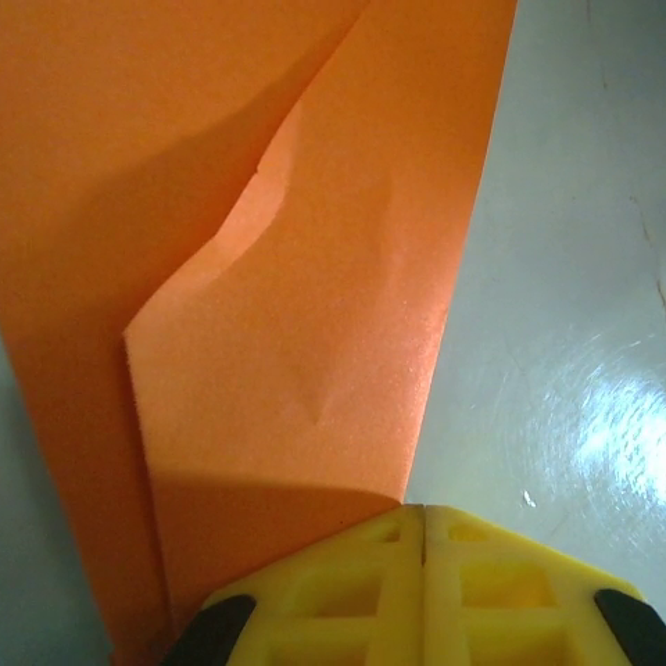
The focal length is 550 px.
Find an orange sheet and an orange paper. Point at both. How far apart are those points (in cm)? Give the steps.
Orange sheet: at (129, 114), depth ≈ 5.7 cm
Orange paper: at (283, 353), depth ≈ 7.1 cm
Offset in the image plane ≈ 2.9 cm
Depth offset = 7.1 - 5.7 = 1.4 cm
Straight-line distance = √(offset in the image plane² + depth offset²) = √(2.9² + 1.4²) = 3.2 cm
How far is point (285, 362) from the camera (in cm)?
7.1
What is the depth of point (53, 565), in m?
0.06
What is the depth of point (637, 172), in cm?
11.8
